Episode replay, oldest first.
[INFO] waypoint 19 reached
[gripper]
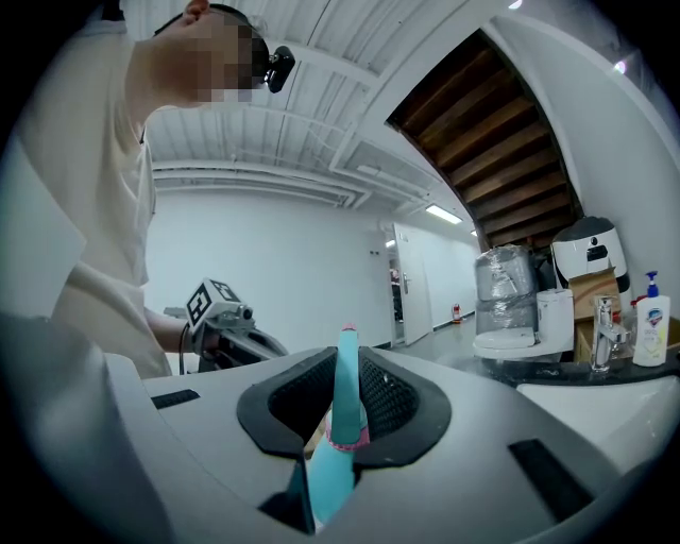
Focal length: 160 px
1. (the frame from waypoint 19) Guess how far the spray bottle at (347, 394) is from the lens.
~7 centimeters
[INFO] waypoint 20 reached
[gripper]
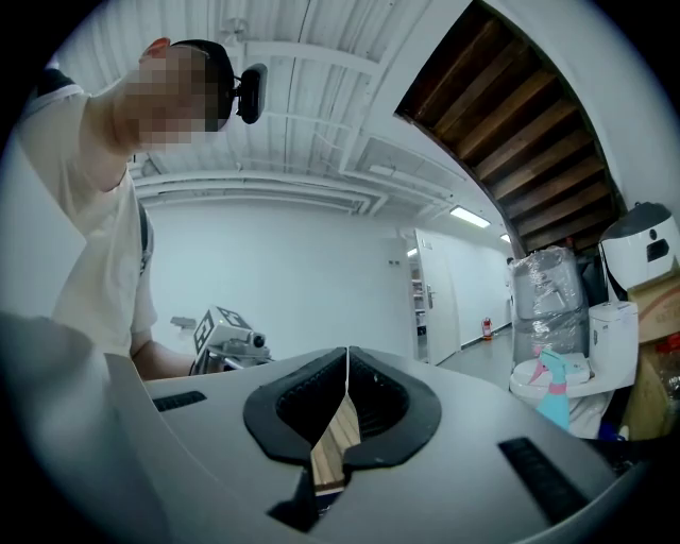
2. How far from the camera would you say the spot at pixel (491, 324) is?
~245 centimeters
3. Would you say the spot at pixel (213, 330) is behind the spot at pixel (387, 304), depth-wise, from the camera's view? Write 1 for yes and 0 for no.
0
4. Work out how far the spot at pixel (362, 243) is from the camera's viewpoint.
~212 centimeters
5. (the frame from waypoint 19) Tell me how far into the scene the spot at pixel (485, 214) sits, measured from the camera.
~150 centimeters
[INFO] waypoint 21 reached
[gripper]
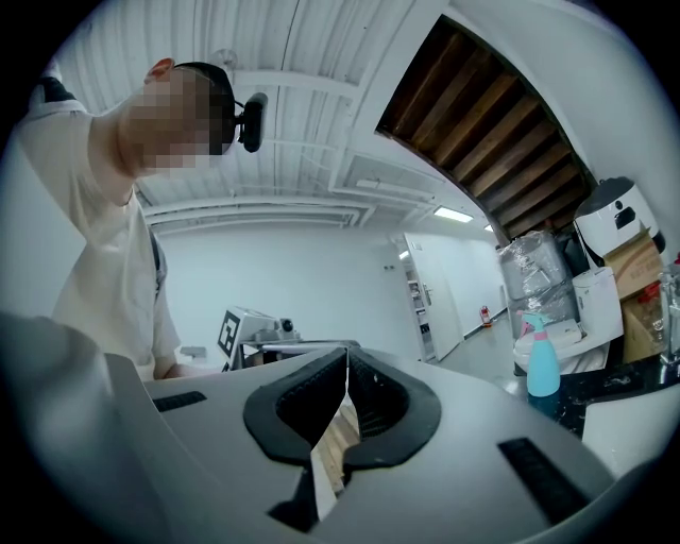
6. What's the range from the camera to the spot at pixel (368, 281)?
~215 centimeters
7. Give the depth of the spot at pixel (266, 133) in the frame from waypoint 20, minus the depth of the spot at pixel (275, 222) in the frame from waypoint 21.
-78 centimeters
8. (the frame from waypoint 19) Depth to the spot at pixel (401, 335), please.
~242 centimeters
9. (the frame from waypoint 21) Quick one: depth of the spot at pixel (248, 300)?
~162 centimeters
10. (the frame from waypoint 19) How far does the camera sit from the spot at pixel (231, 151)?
~143 centimeters
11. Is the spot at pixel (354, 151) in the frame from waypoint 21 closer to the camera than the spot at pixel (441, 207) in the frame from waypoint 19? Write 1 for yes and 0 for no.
1
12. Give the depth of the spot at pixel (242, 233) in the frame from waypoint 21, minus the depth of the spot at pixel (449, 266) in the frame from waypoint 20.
-65 centimeters
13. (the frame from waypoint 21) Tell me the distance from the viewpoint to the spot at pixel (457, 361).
~167 centimeters
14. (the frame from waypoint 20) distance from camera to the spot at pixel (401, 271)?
~220 centimeters
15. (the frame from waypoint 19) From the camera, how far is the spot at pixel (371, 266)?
~240 centimeters
